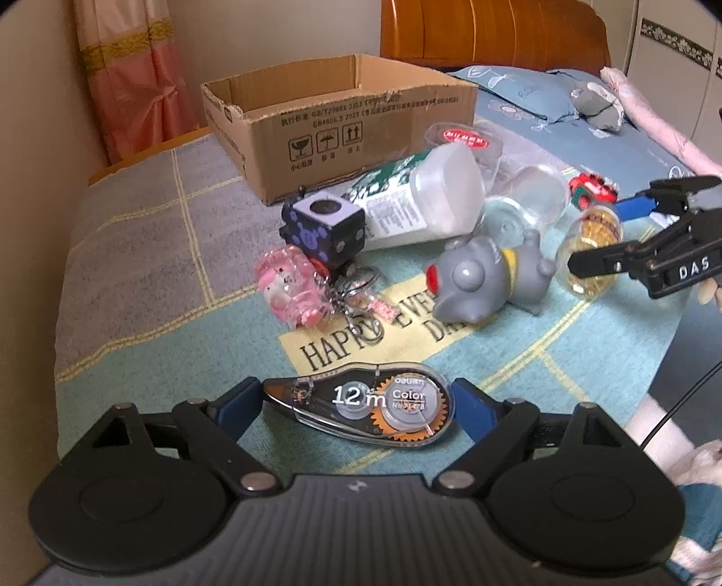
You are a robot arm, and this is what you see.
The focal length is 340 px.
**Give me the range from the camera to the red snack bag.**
There isn't a red snack bag in this view.

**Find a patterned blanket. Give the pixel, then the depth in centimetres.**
(136, 253), 22.4 centimetres

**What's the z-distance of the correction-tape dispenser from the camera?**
Approx. 12.6 centimetres

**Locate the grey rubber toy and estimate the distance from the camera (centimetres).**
(485, 280), 16.5 centimetres

